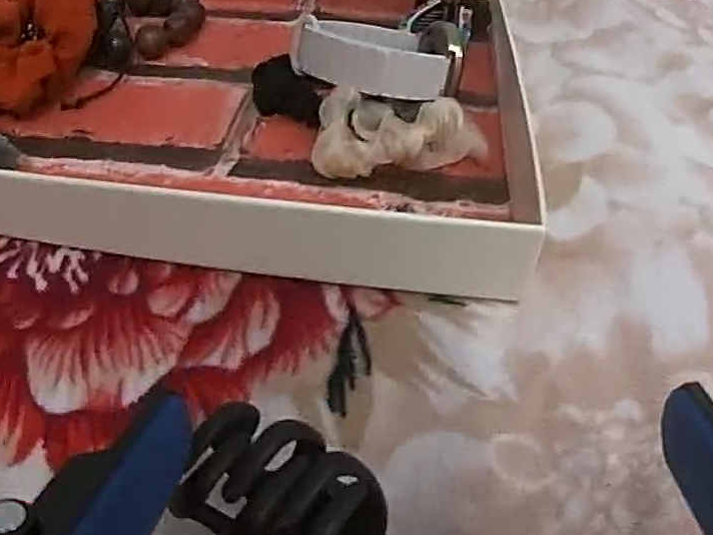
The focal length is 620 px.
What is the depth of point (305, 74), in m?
0.273
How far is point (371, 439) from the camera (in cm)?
16.6
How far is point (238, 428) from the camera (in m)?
0.122
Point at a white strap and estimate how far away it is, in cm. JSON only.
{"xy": [369, 59], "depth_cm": 24.9}
